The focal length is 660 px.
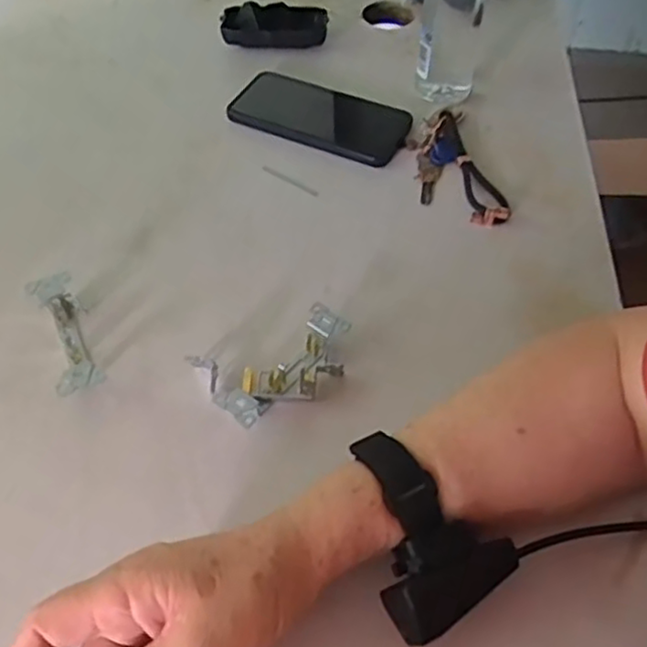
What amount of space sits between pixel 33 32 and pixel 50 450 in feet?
1.715

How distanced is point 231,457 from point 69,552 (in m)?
0.109

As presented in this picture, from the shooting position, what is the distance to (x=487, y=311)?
509 millimetres

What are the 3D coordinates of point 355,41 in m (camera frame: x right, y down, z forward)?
(0.037, -0.318, 0.745)

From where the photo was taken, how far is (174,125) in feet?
2.100

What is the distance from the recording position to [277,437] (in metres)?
0.430

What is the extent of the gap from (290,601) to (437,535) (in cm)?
8.1

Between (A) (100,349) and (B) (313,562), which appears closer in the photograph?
(B) (313,562)

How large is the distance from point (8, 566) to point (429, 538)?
0.247 m

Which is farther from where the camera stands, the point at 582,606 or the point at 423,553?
the point at 582,606

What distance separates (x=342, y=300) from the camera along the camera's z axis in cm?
51.6

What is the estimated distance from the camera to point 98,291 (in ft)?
1.673

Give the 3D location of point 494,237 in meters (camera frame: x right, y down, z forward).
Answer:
(0.141, -0.071, 0.543)

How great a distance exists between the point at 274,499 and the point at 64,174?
0.359 m

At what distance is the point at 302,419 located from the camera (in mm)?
442

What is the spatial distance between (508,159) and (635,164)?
2.477 ft

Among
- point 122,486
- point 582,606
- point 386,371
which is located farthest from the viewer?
point 386,371

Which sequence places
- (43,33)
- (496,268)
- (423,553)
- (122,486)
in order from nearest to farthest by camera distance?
1. (423,553)
2. (122,486)
3. (496,268)
4. (43,33)

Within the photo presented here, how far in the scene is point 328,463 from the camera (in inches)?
16.35

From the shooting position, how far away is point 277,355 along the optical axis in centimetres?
48.0

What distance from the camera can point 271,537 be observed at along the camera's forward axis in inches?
12.70

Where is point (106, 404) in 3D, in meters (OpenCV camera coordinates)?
(-0.147, 0.055, 0.449)

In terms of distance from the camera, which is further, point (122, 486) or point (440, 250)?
point (440, 250)
